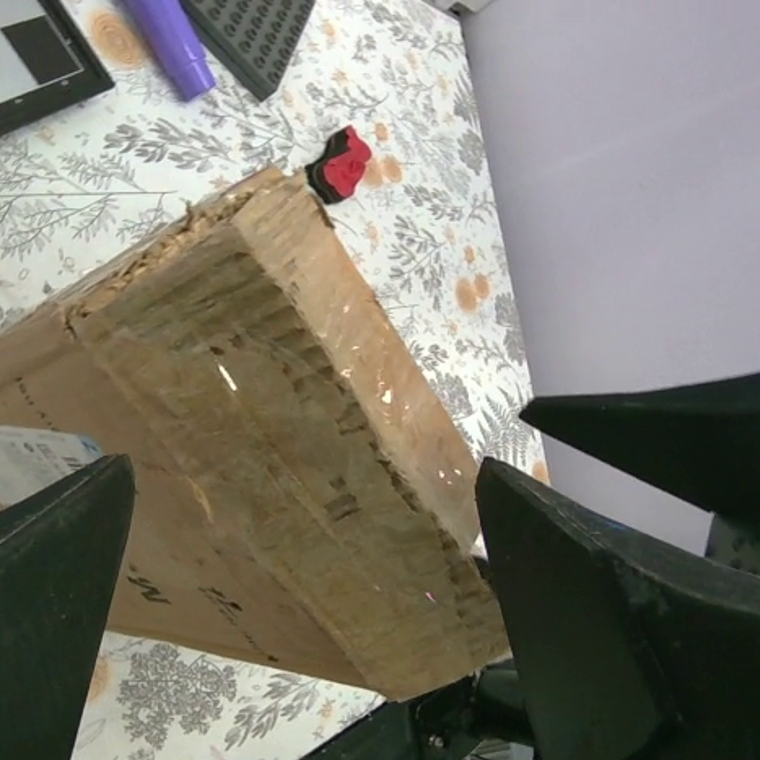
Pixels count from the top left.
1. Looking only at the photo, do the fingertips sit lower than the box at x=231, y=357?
Yes.
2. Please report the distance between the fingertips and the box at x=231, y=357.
Approximately 0.039 meters.
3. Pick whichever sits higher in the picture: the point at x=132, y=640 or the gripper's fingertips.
The gripper's fingertips.
